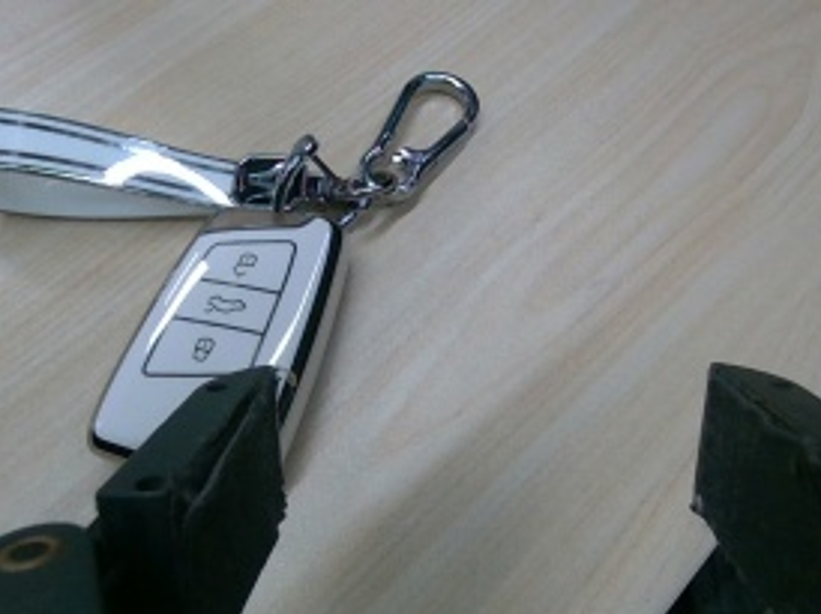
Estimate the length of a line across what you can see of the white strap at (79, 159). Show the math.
Real size ≈ 2.1 cm
Endpoints: (70, 216), (85, 127)
Size in pixels = √((85 − 70)² + (216 − 127)²) = 90 px
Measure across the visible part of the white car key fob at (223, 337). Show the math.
Real size ≈ 3.8 cm
Endpoints: (150, 311), (316, 372)
Size in pixels = √((316 − 150)² + (372 − 311)²) = 177 px
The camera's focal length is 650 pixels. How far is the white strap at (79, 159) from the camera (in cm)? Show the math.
Depth = focal length × real size ÷ size in pixels = 650 × 2.1 ÷ 90 = 15.2 cm
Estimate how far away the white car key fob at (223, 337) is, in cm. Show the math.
Depth = focal length × real size ÷ size in pixels = 650 × 3.8 ÷ 177 = 14.0 cm
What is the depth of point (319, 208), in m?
0.160
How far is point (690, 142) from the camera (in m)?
0.179
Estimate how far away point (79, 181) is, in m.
0.149
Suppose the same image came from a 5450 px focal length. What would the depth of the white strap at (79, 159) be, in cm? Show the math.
Depth = focal length × real size ÷ size in pixels = 5450 × 2.1 ÷ 90 = 127.2 cm
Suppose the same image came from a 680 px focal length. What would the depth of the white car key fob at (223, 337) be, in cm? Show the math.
Depth = focal length × real size ÷ size in pixels = 680 × 3.8 ÷ 177 = 14.6 cm
